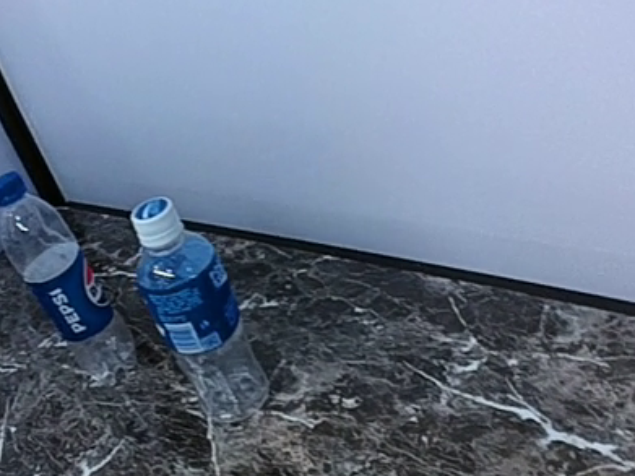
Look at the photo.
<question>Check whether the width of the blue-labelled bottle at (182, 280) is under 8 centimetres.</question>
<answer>yep</answer>
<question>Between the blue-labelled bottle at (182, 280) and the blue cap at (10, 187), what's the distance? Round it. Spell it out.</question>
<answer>eighteen centimetres</answer>
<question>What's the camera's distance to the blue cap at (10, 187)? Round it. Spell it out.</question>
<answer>forty-three centimetres</answer>
